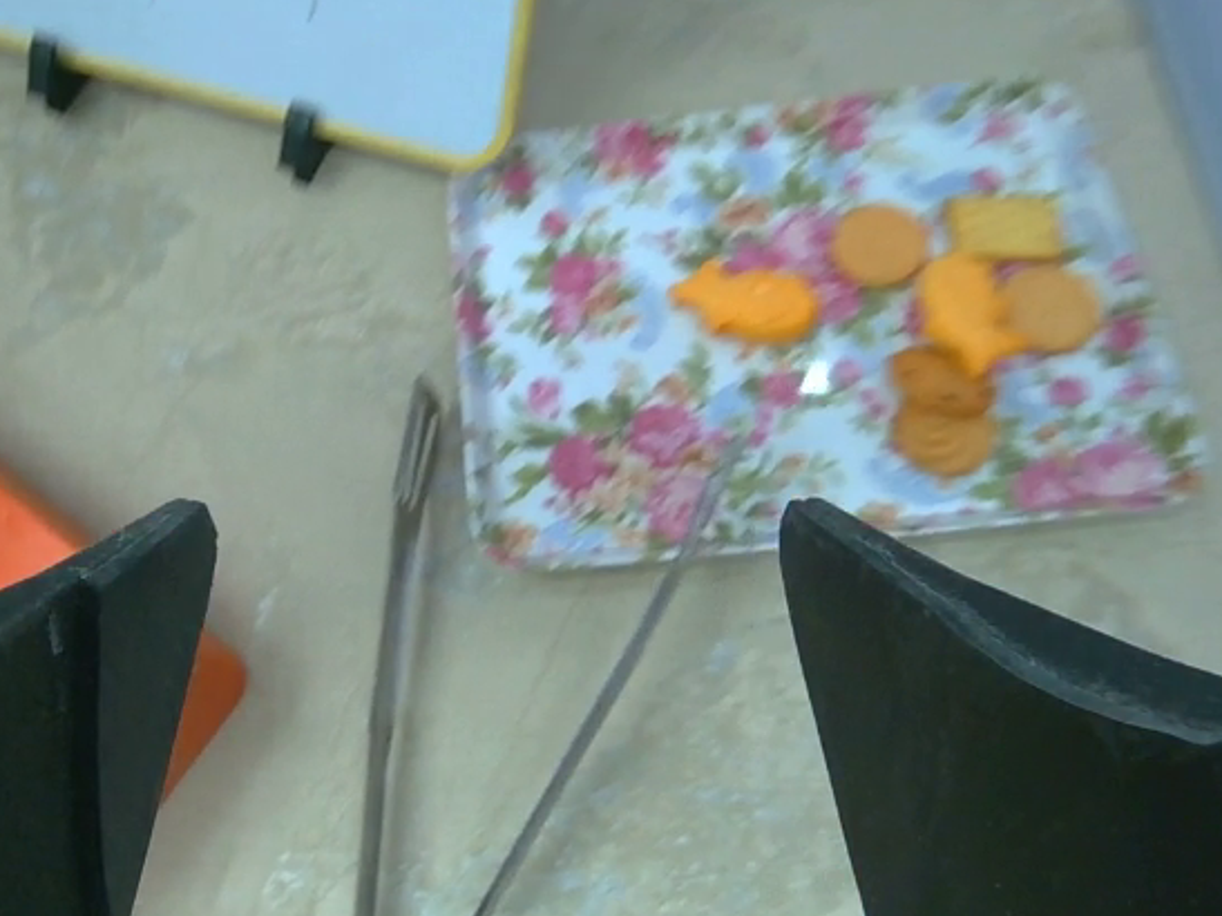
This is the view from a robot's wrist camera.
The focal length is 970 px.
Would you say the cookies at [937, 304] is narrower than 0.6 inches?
no
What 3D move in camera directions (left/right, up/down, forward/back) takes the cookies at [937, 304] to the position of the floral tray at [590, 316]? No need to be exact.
6 inches to the left, 0 inches down, 1 inch forward
